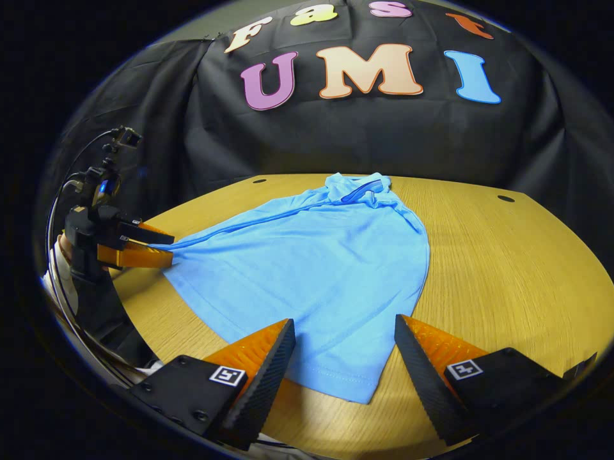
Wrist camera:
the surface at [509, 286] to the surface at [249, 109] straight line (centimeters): 99.4
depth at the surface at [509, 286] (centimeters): 11.9
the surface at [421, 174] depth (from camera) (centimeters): 59.9
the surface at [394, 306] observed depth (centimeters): 14.7
